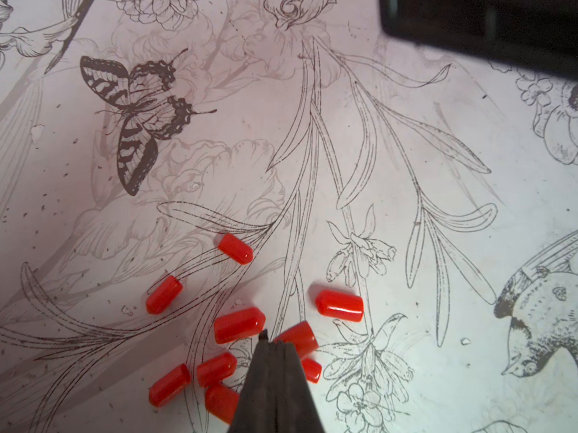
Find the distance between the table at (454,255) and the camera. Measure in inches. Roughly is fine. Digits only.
6

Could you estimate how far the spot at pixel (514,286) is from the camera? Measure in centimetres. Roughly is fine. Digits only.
16

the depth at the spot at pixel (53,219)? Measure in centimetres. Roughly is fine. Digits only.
14

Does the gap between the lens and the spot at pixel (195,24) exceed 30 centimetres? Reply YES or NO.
NO

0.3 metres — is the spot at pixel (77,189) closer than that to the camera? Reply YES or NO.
YES

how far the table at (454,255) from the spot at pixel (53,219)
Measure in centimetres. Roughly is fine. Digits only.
22

